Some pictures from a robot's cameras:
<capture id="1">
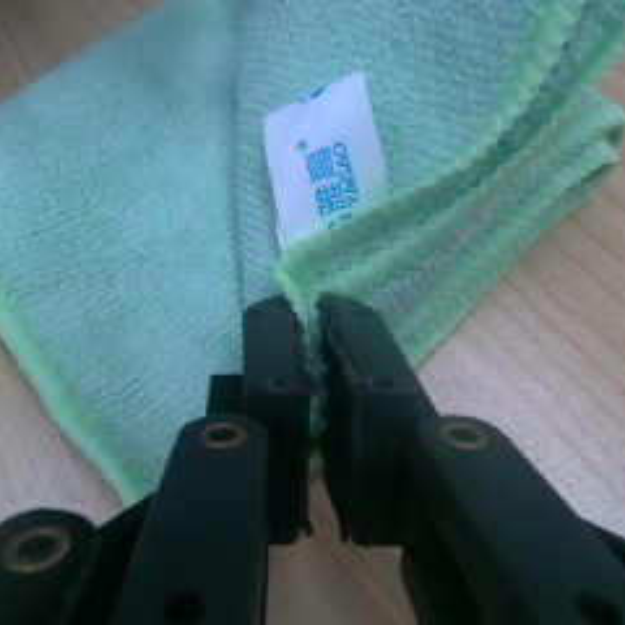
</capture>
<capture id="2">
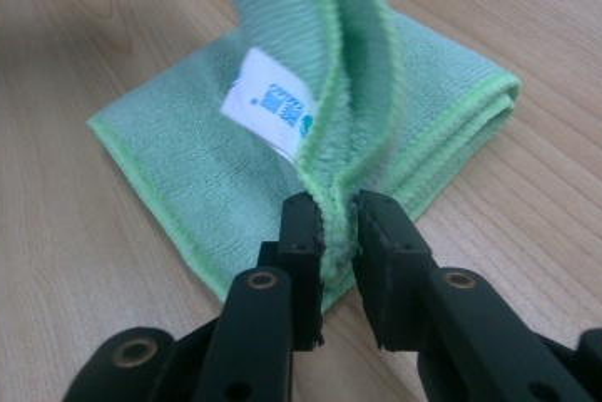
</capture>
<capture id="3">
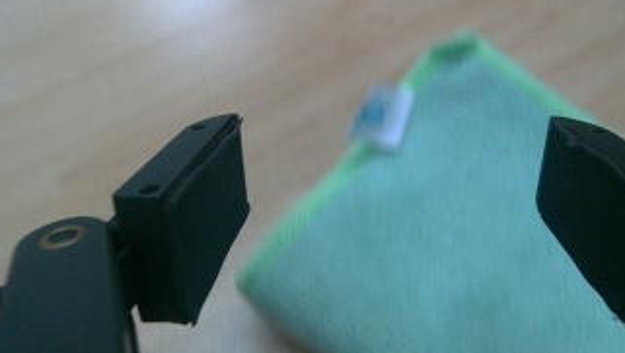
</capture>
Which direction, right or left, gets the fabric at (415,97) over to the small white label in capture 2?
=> left
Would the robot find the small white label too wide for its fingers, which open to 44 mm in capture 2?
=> no
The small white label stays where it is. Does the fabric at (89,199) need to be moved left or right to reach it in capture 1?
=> right
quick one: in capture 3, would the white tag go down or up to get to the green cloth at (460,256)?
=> down
